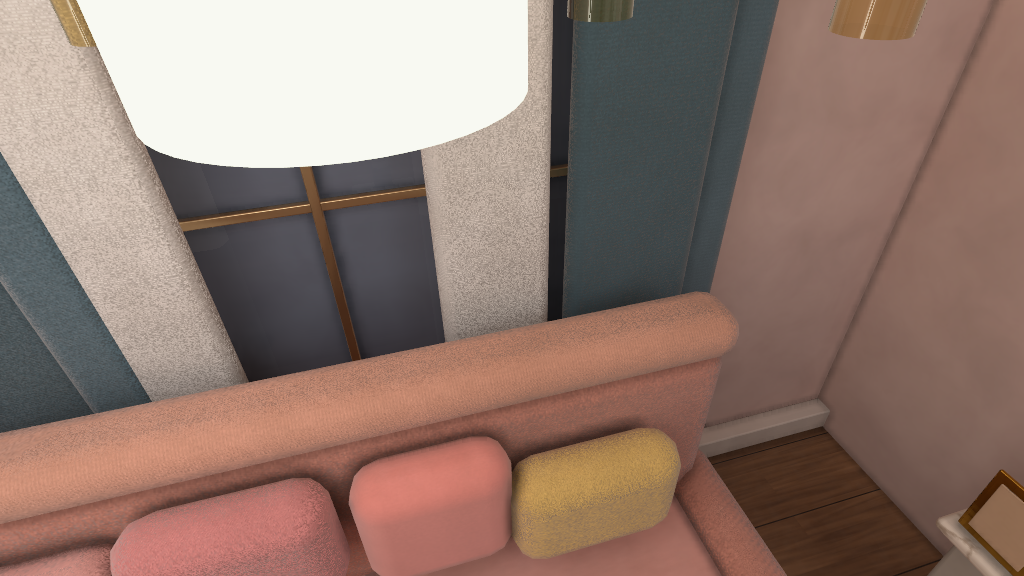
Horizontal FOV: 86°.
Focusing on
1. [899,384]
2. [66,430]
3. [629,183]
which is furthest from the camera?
[899,384]

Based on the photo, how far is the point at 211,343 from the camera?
59.81 inches

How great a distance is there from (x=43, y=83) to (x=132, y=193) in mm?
255

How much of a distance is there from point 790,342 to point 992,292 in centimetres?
79.8

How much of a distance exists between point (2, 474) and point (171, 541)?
1.270 ft

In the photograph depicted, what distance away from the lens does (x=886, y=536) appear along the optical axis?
98.97 inches

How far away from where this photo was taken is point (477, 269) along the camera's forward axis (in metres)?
1.618

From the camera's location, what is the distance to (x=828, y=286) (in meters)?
2.492

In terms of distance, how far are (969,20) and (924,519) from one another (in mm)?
2082

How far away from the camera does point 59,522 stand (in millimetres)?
1266

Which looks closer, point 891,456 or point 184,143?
point 184,143

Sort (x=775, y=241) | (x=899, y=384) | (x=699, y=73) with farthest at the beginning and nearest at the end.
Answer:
(x=899, y=384) → (x=775, y=241) → (x=699, y=73)

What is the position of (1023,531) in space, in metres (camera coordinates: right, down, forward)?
(1.379, 0.656, 1.483)

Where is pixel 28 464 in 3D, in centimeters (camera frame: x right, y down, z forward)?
(-105.1, 38.4, 119.6)

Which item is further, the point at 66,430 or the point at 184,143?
the point at 66,430

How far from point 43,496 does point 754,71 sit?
205.3 centimetres

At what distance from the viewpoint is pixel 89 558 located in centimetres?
125.5

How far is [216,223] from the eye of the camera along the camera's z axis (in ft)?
5.059

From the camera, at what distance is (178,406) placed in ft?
4.306

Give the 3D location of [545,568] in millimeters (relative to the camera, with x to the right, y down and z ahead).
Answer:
(105, 876, 1719)

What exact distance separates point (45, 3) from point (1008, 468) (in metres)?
3.191

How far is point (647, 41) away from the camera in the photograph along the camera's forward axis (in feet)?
4.580

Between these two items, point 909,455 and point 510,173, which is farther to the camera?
point 909,455
